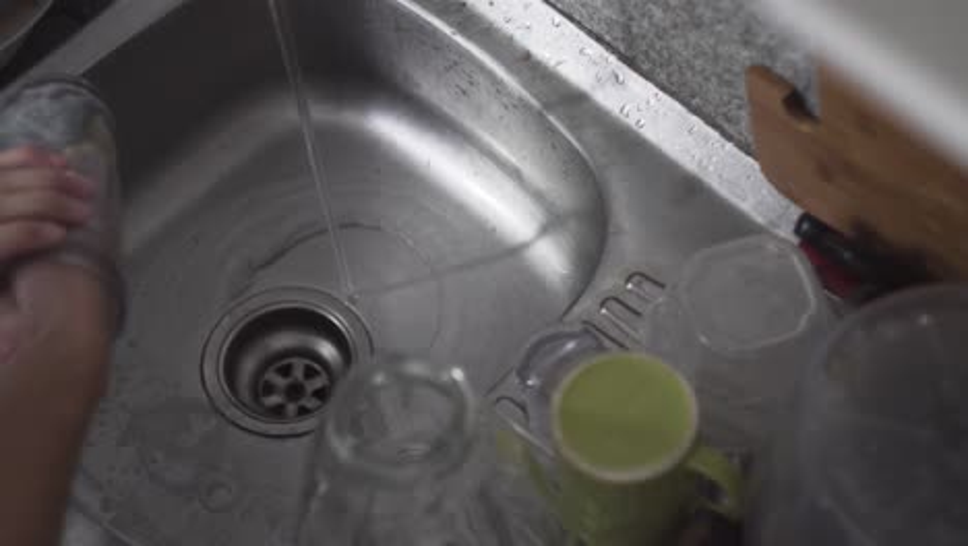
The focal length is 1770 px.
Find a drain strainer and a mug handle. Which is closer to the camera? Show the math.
Drain strainer: pixel (282, 358), depth ≈ 122.7 cm
Mug handle: pixel (720, 480), depth ≈ 83.8 cm
Depths: 83.8 < 122.7
Closer to the camera: mug handle
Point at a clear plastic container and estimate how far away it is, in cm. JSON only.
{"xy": [741, 334], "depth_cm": 93.0}
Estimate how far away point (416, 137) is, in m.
1.252
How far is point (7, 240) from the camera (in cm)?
104.6
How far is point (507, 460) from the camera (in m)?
0.852
